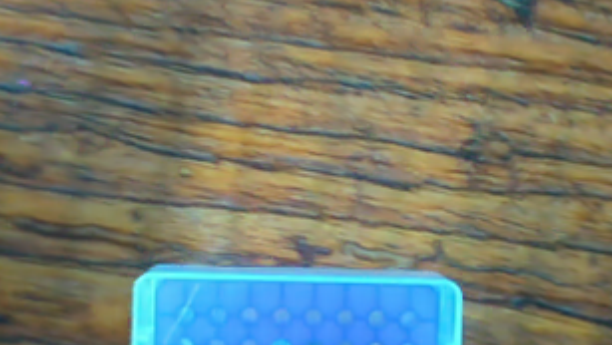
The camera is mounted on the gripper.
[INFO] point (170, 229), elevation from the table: 0.0 cm
